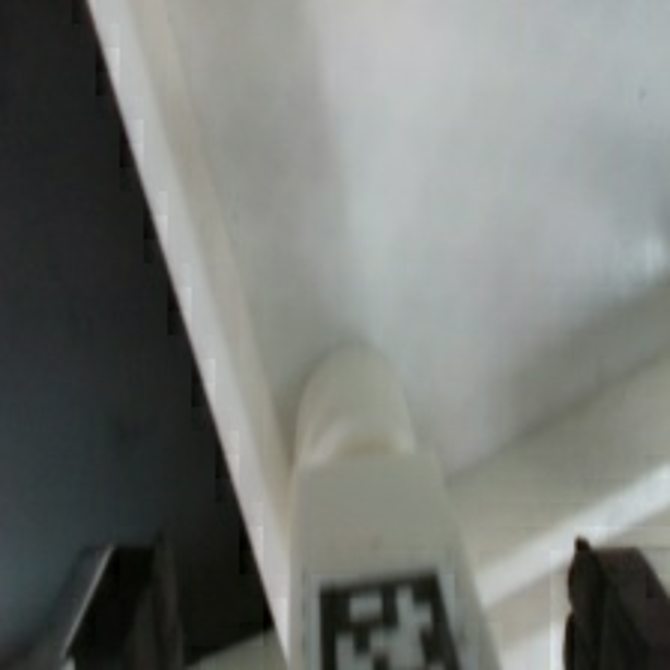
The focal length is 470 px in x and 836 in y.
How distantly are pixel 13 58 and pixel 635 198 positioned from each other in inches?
6.29

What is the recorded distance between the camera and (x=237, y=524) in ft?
0.47

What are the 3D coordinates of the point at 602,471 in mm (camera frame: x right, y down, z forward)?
(71, 22, 129)

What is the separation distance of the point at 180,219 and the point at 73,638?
0.05 meters

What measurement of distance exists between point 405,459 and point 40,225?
0.322 feet

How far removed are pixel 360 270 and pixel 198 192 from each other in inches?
1.71

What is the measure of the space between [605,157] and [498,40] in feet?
0.12

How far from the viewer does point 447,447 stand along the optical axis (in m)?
0.14

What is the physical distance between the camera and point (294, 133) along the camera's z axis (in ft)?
0.39

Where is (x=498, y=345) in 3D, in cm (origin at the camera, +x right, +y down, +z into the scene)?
(4.5, 0.3, 13.4)

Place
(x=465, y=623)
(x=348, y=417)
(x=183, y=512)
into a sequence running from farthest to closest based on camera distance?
(x=183, y=512) → (x=348, y=417) → (x=465, y=623)

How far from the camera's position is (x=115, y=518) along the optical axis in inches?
5.54

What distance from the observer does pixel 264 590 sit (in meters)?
0.15

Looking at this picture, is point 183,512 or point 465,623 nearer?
point 465,623

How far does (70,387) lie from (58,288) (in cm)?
1.6

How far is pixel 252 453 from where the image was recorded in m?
0.11

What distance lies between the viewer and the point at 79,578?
0.07 metres

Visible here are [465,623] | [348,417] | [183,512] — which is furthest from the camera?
[183,512]

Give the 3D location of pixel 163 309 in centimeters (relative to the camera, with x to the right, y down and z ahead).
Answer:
(-4.8, -0.3, 12.8)

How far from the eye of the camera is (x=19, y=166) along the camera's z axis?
0.12 m

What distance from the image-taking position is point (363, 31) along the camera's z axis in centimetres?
11.5

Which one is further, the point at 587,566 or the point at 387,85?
the point at 387,85
